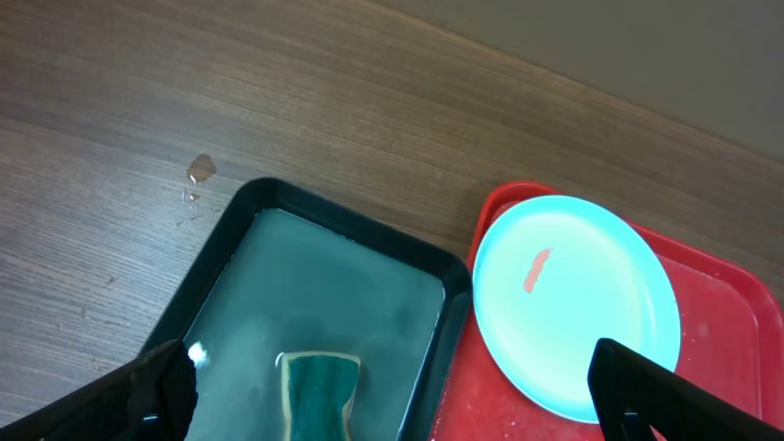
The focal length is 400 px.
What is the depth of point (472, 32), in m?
0.437
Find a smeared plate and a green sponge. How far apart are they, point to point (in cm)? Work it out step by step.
Smeared plate: pixel (561, 250), depth ≈ 35.8 cm
Green sponge: pixel (320, 373), depth ≈ 27.1 cm
Offset in the image plane ≈ 21.7 cm
Depth offset = 35.8 − 27.1 = 8.7 cm
Straight-line distance = √(offset in the image plane² + depth offset²) = √(21.7² + 8.7²) = 23.4 cm
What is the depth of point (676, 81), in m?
0.420
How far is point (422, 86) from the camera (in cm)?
40.4
